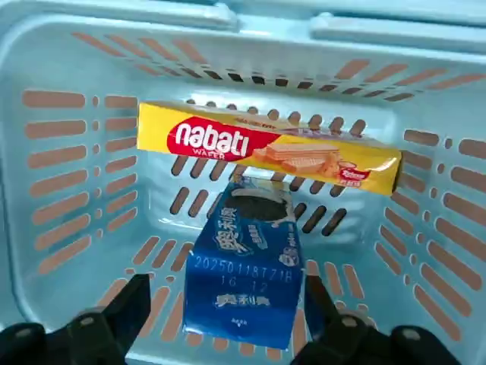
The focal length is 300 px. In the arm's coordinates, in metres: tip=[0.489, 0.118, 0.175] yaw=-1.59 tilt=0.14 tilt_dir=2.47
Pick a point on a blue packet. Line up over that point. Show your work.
Blue packet: at (246, 267)
Spot straight below the gripper: (228, 282)
Gap right in the picture ≈ 0.009 m
Gap up in the picture ≈ 0.008 m
Picture right, in the arm's axes = (cos(yaw), sin(yaw)) = (cos(-1.59), sin(-1.59)) = (-0.019, -1.000)
Picture up, in the arm's axes = (-sin(yaw), cos(yaw)) = (1.000, -0.019)
Move = gap right * picture right + gap up * picture up = 0.009 * (-0.019, -1.000) + 0.008 * (1.000, -0.019) = (0.008, -0.009) m
Goal = tip + move = (0.489, 0.118) + (0.008, -0.009) = (0.497, 0.109) m
Distance to move = sqrt(0.008^2 + (-0.009)^2) = 0.012 m
Already lined up (within 0.02 m)? 0.012 < 0.02, so yes
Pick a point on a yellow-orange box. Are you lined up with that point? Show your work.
Yellow-orange box: at (266, 147)
Spot straight below the gripper: (228, 282)
Gap right in the picture ≈ 0.017 m
Gap up in the picture ≈ 0.062 m
Picture right, in the arm's axes = (cos(yaw), sin(yaw)) = (cos(-1.59), sin(-1.59)) = (-0.019, -1.000)
Picture up, in the arm's axes = (-sin(yaw), cos(yaw)) = (1.000, -0.019)
Move = gap right * picture right + gap up * picture up = 0.017 * (-0.019, -1.000) + 0.062 * (1.000, -0.019) = (0.062, -0.018) m
Goal = tip + move = (0.489, 0.118) + (0.062, -0.018) = (0.551, 0.100) m
Distance to move = sqrt(0.062^2 + (-0.018)^2) = 0.065 m
Lined up (within 0.02 m)? 0.065 >= 0.02, so no
